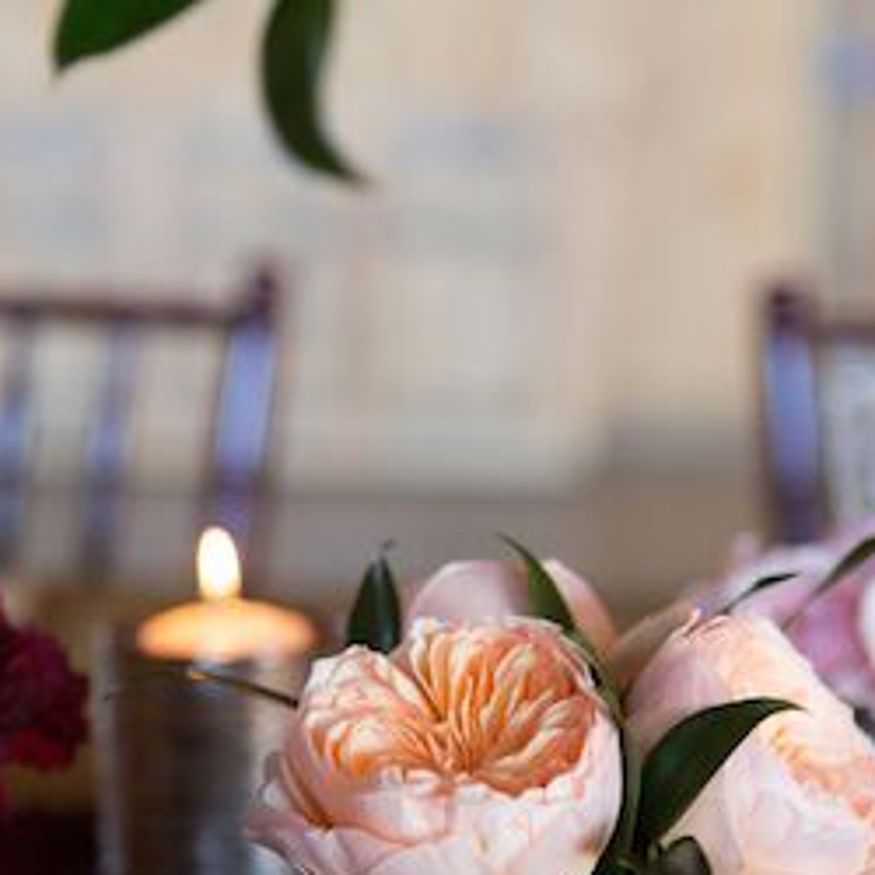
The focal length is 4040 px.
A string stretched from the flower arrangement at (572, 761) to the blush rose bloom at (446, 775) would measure 2.7cm.
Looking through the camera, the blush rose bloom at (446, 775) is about 85.5cm away.
